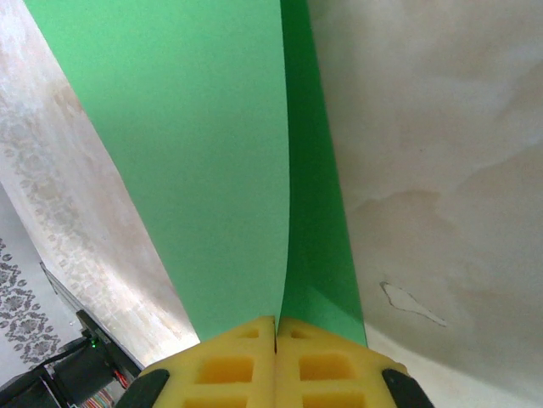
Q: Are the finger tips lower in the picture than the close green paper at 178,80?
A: Yes.
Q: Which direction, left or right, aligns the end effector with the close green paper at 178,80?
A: Going by the photo, left.
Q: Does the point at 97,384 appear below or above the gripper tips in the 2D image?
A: The point at 97,384 appears below the gripper tips in the 2D image.
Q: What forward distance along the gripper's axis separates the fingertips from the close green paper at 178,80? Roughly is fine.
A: Roughly 0.04 m ahead of the tips.
